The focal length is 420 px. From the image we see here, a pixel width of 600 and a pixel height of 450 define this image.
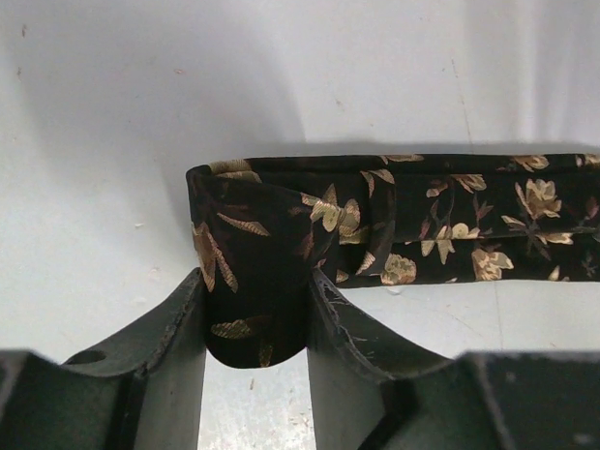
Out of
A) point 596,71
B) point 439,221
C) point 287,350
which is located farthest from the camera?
point 596,71

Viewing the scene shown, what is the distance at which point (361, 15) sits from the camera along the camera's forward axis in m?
0.190

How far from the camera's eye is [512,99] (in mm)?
230

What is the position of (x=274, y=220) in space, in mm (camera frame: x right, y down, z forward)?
(-8, -1, 122)

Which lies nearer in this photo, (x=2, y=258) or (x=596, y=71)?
(x=2, y=258)

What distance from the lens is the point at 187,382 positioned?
91 millimetres

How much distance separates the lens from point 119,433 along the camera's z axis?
55 mm

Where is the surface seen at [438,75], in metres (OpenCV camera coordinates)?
(0.068, -0.074, 0.211)

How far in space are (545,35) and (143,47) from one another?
206mm

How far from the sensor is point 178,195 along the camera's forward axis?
0.571ft

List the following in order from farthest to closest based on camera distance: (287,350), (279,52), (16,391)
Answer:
(279,52) → (287,350) → (16,391)

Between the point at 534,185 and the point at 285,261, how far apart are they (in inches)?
6.71

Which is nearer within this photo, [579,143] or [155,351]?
[155,351]

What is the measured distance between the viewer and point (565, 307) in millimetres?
276

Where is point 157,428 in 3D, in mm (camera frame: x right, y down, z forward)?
(-23, 33, 66)

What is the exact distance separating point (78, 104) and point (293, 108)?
3.50 inches

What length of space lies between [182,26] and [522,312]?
246 mm

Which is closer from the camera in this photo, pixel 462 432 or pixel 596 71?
pixel 462 432

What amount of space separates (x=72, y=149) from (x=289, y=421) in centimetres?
16.7

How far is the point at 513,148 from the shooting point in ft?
0.778

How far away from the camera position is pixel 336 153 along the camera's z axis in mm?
198

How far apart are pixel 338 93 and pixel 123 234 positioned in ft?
0.375

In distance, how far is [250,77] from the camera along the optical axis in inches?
6.95
